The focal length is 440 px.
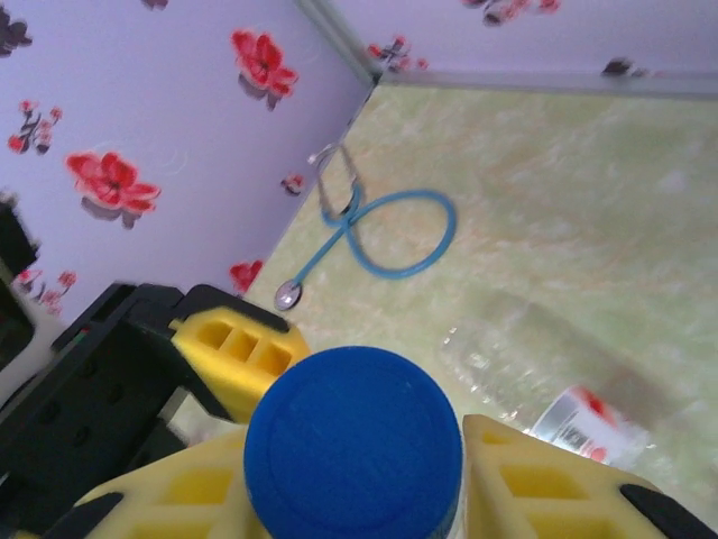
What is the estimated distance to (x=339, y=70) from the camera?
720 mm

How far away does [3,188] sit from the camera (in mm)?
511

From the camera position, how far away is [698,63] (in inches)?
15.72

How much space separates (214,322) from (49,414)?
0.178 feet

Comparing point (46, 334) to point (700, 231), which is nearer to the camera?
point (46, 334)

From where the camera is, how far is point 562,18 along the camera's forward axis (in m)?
0.441

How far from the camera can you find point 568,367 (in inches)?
14.21

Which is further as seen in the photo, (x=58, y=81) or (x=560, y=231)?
(x=58, y=81)

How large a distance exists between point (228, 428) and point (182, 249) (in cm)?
27.5

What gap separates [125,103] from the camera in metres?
0.556

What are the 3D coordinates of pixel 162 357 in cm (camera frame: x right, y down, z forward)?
(-7.4, 3.2, 16.1)

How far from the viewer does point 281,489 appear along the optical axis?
62mm

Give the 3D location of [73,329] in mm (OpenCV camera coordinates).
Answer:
(-100, 21, 150)

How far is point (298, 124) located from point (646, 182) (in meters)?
0.511

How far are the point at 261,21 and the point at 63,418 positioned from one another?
63.5cm

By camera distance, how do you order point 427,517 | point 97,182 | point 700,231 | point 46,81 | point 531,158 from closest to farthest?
point 427,517
point 700,231
point 531,158
point 46,81
point 97,182

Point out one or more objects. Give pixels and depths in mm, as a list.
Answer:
- blue cap [352,449]: 66 mm

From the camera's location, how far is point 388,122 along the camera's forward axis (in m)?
0.639
